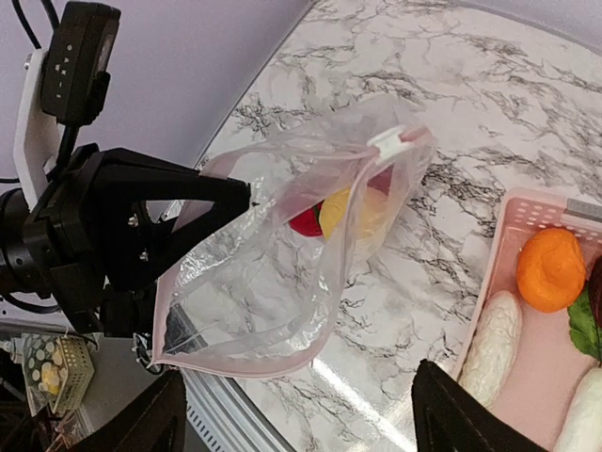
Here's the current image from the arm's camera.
### If the wrist turned the camera away from the orange ball located at (550, 270), would it be turning right or left?
Left.

### The orange ball located at (550, 270) would fall on which page of a book spread, right or left, if the image is printed mirrored?
Left.

### For a grab at the centre of this view, which way would the grab be too far relative to the pink basket located at (531, 404), right or left?
Left.

